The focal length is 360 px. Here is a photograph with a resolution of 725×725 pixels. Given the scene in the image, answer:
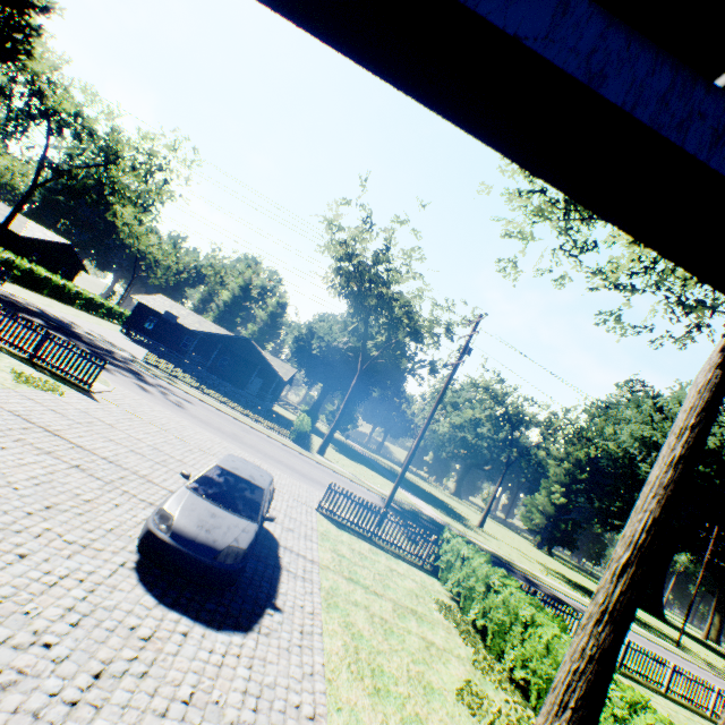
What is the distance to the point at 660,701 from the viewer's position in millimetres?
14469

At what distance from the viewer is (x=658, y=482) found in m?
6.45

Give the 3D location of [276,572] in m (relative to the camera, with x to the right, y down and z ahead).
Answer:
(-1.96, 4.81, 8.30)

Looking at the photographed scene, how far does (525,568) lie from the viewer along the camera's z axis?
30.9 metres

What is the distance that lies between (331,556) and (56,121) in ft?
148

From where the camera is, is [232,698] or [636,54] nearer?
[636,54]

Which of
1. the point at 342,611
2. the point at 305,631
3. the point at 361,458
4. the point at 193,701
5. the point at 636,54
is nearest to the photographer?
the point at 636,54

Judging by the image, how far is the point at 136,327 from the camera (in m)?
44.9

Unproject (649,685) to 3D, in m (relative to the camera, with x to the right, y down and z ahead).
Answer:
(12.57, 14.16, 15.87)

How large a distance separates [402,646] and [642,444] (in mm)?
58792

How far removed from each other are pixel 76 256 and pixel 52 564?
58.1 metres

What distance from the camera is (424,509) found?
34.2 meters

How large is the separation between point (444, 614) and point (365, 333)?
2601cm

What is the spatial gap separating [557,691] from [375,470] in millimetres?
41115

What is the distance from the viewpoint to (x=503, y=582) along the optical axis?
36.7ft

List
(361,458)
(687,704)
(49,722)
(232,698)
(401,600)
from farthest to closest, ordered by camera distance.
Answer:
(361,458)
(687,704)
(401,600)
(232,698)
(49,722)

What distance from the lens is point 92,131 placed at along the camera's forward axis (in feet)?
106

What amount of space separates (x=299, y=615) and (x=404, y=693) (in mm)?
2316

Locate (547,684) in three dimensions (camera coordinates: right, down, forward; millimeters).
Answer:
(4123, 7175, 8070)

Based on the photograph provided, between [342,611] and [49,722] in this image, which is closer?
[49,722]

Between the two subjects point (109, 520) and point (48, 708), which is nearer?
point (48, 708)

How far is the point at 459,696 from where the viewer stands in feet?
23.8

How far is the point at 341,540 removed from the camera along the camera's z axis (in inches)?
505
